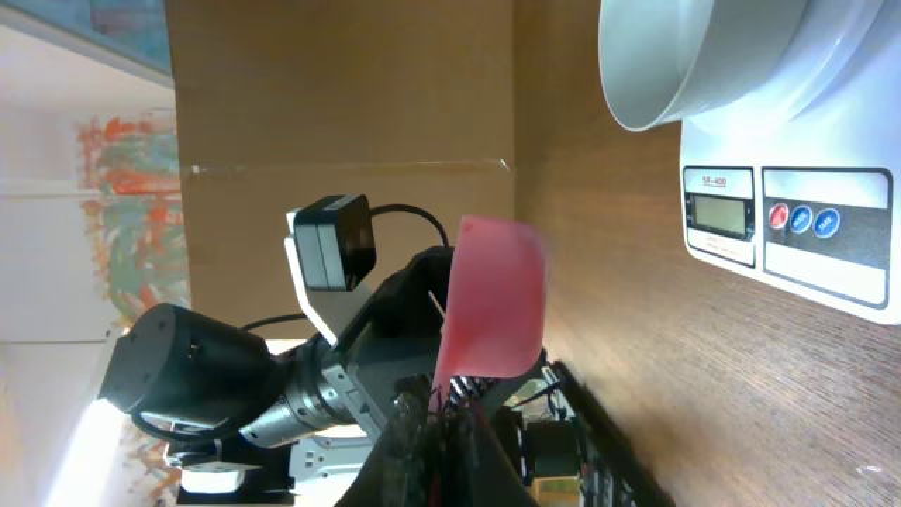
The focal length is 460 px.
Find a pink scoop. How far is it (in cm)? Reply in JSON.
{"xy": [493, 331], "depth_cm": 10.8}
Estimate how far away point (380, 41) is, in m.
0.972
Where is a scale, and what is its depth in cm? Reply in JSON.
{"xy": [790, 157], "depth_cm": 21.2}
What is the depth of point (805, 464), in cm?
23.7
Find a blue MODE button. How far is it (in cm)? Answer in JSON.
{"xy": [827, 223], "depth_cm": 19.7}
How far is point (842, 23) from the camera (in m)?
0.168
